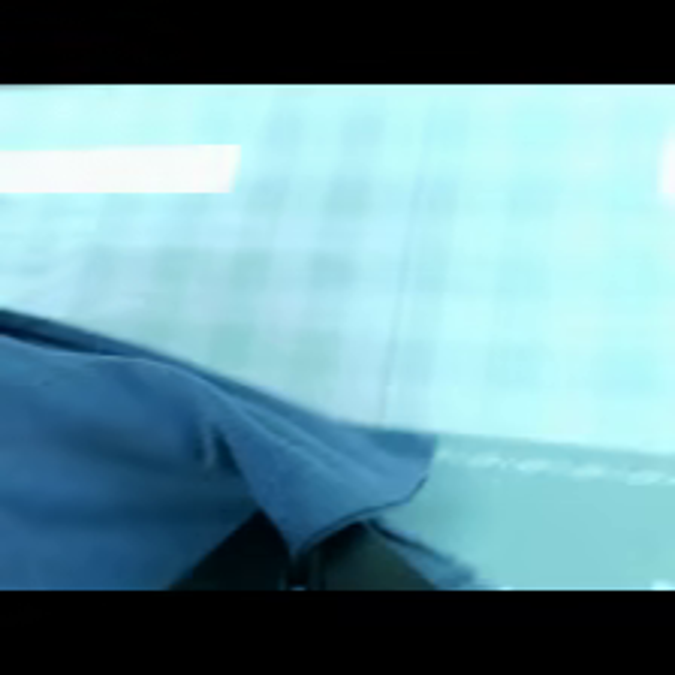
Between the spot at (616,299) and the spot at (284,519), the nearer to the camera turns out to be the spot at (284,519).
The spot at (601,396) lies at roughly 48.9 centimetres from the camera.
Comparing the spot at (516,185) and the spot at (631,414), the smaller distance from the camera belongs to the spot at (631,414).
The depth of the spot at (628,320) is 50.3 centimetres.
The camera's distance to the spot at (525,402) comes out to 50.3 centimetres.
